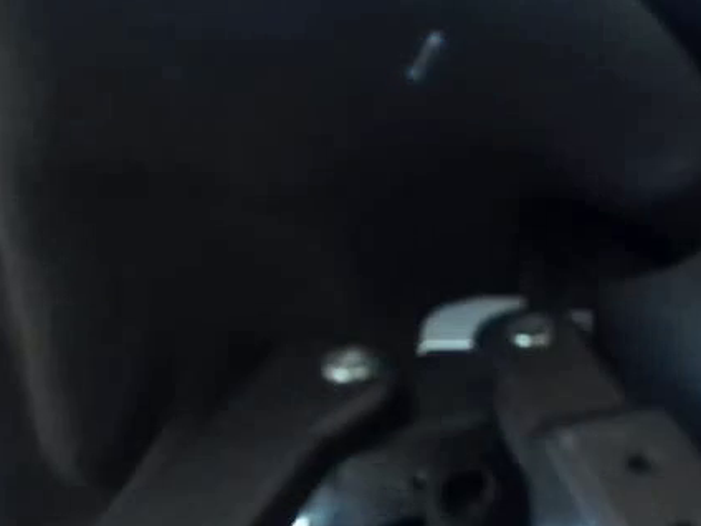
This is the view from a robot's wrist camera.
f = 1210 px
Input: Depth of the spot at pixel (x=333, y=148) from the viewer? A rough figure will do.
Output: 0.14 m, roughly.
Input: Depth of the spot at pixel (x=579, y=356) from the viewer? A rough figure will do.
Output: 0.12 m, roughly.
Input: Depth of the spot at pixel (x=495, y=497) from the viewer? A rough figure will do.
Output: 0.12 m, roughly.
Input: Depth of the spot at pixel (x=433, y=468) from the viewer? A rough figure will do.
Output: 0.12 m, roughly.
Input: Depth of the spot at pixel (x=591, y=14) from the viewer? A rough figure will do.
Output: 0.13 m, roughly.
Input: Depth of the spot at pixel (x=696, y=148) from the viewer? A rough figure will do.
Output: 0.13 m, roughly.
